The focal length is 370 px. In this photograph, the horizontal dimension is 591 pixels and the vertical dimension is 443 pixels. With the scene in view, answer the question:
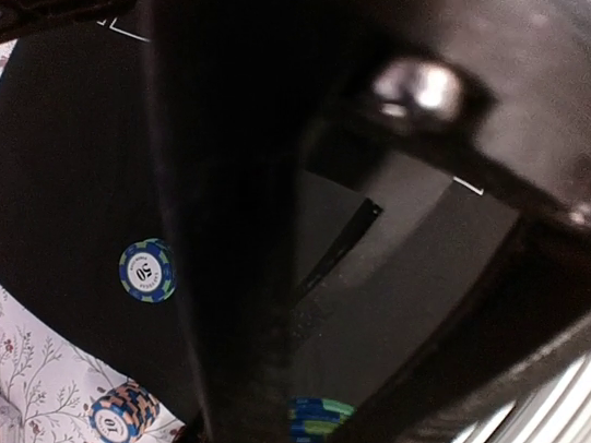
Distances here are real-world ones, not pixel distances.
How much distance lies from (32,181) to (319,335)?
0.26 m

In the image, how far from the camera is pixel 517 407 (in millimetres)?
241

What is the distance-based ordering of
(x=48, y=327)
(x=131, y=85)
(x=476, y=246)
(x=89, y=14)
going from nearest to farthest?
(x=89, y=14), (x=476, y=246), (x=131, y=85), (x=48, y=327)

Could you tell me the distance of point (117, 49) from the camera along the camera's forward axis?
0.799 ft

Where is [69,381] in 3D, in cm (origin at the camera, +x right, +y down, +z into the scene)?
(-20.0, 14.0, 26.7)

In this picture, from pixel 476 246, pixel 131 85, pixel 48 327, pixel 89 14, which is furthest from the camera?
pixel 48 327

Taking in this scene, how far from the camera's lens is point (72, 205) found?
0.25 metres

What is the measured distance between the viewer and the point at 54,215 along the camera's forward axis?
25.4cm

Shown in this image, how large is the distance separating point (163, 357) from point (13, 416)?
0.710 feet

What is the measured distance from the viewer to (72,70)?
0.24 meters

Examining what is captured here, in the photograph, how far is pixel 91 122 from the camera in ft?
0.81

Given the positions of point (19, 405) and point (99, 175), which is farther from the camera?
point (19, 405)

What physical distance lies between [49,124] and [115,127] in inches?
2.54

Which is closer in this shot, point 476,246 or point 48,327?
point 476,246

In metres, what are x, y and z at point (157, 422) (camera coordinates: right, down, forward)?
(-0.112, 0.162, 0.258)

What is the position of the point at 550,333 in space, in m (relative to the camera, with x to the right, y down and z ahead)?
(0.029, 0.013, 0.034)

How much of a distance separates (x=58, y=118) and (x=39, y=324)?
0.18 meters

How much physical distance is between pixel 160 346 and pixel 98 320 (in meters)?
0.06

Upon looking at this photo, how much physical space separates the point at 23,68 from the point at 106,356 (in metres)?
0.25

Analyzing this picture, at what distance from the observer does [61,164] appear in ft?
0.82

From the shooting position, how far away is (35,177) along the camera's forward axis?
0.824ft

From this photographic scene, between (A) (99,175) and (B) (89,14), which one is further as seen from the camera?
(A) (99,175)

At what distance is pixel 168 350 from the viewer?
24.9 centimetres
